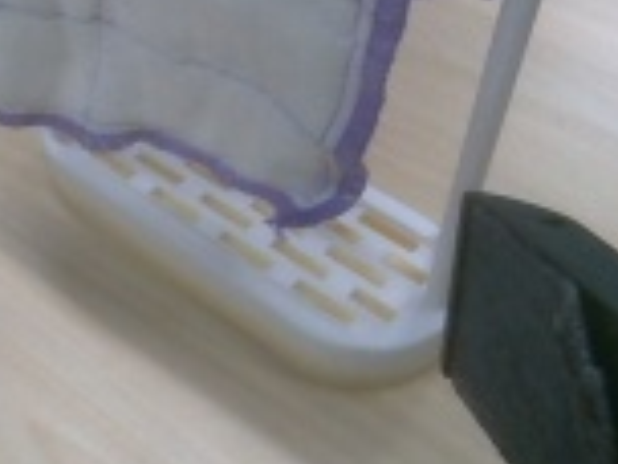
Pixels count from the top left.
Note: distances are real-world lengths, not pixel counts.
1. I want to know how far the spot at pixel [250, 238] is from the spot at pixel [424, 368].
Around 0.069 m.
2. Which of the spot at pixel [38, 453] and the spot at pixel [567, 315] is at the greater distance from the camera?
The spot at pixel [38, 453] is farther.
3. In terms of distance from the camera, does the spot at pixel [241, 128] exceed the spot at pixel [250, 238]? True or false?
false
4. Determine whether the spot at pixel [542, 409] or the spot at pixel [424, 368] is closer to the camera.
The spot at pixel [542, 409] is closest.
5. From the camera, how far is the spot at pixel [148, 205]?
That's 0.294 m.
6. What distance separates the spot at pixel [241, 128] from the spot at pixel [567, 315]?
About 0.163 m apart.
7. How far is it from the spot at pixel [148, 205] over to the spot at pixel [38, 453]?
That's roughly 0.088 m.
